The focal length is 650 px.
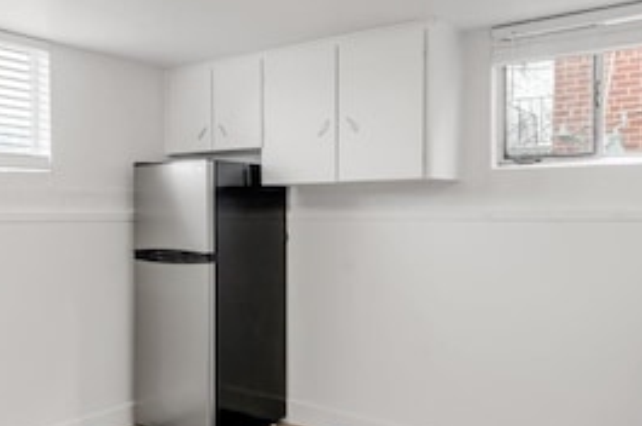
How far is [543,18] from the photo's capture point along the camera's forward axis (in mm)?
3174

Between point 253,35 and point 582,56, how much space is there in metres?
1.58

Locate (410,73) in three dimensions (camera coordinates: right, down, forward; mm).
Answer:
(407, -647, 3184)

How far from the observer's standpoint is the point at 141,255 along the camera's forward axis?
3.77 meters

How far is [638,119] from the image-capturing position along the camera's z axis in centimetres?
303

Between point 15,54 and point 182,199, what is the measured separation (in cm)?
113

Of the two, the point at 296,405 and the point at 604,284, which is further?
the point at 296,405

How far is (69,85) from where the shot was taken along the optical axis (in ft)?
11.7

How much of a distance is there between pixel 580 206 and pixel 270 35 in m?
1.72

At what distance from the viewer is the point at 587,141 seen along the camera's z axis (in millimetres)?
3142

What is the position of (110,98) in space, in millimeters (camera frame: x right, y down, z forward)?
(-1246, -662, 3798)

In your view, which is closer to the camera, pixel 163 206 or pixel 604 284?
pixel 604 284

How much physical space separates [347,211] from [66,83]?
171 cm

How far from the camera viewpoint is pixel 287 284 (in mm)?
3944

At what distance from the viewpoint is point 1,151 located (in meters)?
3.24

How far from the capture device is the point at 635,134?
3.03 metres

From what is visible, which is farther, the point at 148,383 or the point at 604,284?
the point at 148,383

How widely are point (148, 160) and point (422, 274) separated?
5.88 ft

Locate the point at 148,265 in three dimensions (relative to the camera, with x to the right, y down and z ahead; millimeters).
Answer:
(-1011, 310, 3720)

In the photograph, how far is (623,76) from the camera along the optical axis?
3078 millimetres

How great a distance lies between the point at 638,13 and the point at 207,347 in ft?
8.43
